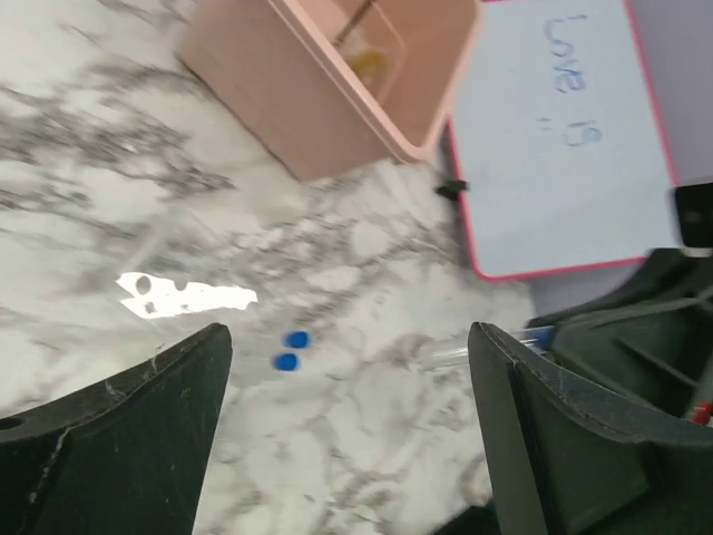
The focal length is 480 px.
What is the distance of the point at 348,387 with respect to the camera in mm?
485

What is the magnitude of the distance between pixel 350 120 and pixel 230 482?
0.986ft

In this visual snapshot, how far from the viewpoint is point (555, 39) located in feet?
2.28

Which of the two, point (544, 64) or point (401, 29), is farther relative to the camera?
point (544, 64)

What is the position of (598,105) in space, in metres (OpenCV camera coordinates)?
(0.345, -0.231, 0.672)

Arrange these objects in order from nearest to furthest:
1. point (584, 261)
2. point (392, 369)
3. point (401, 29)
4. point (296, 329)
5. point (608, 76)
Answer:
1. point (296, 329)
2. point (392, 369)
3. point (401, 29)
4. point (584, 261)
5. point (608, 76)

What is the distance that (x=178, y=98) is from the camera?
0.41 metres

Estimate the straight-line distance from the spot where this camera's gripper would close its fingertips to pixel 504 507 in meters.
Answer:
0.06

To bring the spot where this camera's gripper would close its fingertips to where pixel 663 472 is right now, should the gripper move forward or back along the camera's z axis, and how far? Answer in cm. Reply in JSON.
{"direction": "back", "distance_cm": 9.7}

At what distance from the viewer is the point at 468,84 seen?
0.69m

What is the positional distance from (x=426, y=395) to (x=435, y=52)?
1.294 ft

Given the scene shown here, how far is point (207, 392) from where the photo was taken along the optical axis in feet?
0.41

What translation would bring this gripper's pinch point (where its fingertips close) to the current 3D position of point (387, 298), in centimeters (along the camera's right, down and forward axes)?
(3.7, 1.5, 40.3)

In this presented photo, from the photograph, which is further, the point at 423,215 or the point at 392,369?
the point at 423,215

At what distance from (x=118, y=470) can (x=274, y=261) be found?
0.37 meters

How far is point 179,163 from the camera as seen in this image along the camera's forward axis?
0.40 metres

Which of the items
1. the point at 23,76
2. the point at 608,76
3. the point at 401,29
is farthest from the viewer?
the point at 608,76

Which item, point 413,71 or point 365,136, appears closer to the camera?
point 365,136

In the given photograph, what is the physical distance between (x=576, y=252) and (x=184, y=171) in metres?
0.50

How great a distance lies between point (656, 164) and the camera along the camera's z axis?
0.65 meters

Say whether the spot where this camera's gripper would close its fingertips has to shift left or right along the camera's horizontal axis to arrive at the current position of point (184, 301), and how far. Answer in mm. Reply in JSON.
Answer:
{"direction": "left", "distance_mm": 133}

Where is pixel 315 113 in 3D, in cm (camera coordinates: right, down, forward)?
(-3.3, -12.7, 39.9)

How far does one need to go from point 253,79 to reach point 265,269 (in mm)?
162

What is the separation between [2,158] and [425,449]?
18.63 inches

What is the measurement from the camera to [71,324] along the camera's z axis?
325 millimetres

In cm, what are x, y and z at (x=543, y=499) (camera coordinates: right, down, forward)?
(3.5, 4.3, 8.7)

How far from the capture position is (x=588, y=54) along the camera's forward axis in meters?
0.69
